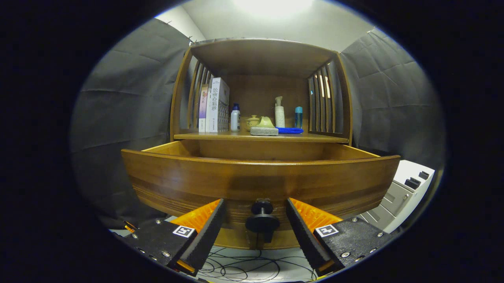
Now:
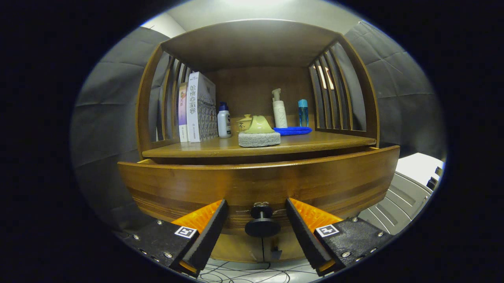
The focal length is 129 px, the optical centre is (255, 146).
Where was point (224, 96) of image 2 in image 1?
[236, 98]
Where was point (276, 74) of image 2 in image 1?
[281, 83]
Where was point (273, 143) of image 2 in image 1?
[273, 134]
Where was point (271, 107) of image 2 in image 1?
[273, 110]
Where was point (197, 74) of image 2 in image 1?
[219, 79]
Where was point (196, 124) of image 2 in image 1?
[216, 119]
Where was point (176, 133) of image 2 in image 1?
[196, 125]
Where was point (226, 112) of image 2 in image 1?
[238, 112]
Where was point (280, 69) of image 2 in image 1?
[285, 79]
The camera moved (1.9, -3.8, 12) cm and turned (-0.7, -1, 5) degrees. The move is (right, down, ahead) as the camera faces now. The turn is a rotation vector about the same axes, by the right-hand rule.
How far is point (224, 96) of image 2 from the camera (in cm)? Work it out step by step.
In image 1: (236, 98)
Lens distortion: too large to triangulate
Depth by eye ≈ 52.0 cm
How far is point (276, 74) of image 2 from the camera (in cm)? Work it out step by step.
In image 1: (281, 83)
Lens distortion: too large to triangulate
Depth by eye ≈ 49.7 cm
